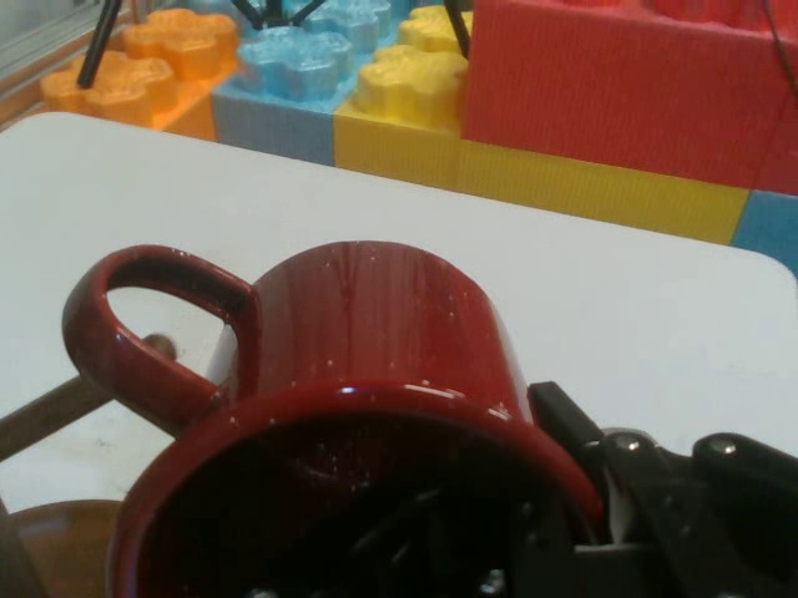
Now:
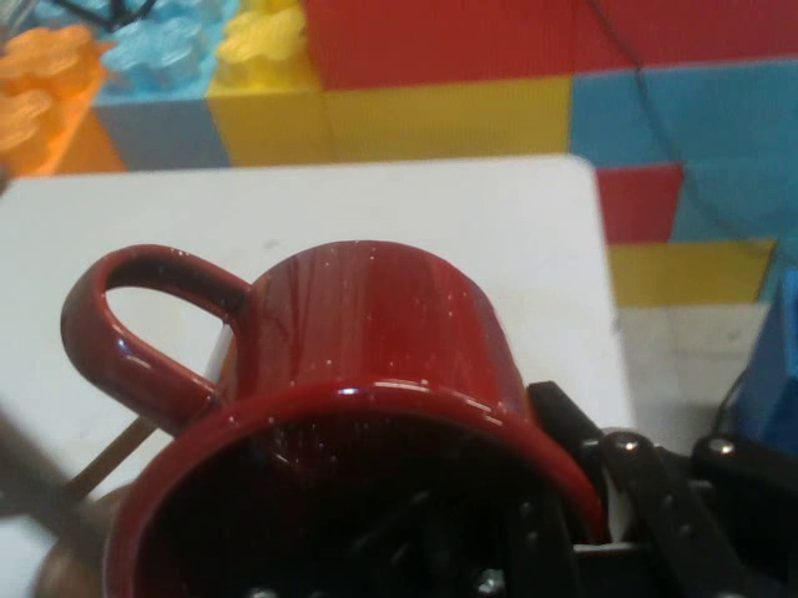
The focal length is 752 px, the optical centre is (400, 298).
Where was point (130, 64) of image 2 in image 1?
[267, 60]
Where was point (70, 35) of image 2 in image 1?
[215, 21]
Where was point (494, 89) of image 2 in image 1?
[657, 183]
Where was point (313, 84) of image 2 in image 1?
[452, 130]
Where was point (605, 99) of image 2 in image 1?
[784, 229]
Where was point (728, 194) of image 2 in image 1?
out of view
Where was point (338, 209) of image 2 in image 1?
[460, 237]
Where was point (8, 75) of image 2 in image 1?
[138, 40]
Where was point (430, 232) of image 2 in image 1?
[573, 291]
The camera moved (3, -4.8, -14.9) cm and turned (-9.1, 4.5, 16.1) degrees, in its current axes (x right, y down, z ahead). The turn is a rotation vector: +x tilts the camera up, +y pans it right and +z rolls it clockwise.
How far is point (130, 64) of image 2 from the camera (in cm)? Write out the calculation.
In image 1: (267, 60)
Lens distortion: small
Without the rotation = (267, 60) rotated by (9.1, -4.5, -16.1) degrees = (111, -24)
Parallax in y = -24 − 64 = -88 px
Pixels from centre = -24 − 298 = -322 px
Depth = (focal length × move down − pixels from centre × move ahead) / parallax = (752 × (-4.8) − (-322) × (-14.9)) / (-88) = (-3609.6 − 4797.8) / (-88) = -8407.4 / (-88) = 95.5 cm
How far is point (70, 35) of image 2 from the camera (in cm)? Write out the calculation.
In image 1: (215, 21)
Lens distortion: small
Without the rotation = (215, 21) rotated by (9.1, -4.5, -16.1) degrees = (41, -53)
Parallax in y = -53 − 35 = -88 px
Pixels from centre = -53 − 298 = -351 px
Depth = (focal length × move down − pixels from centre × move ahead) / parallax = (752 × (-4.8) − (-351) × (-14.9)) / (-88) = (-3609.6 − 5229.9) / (-88) = -8839.5 / (-88) = 100.4 cm
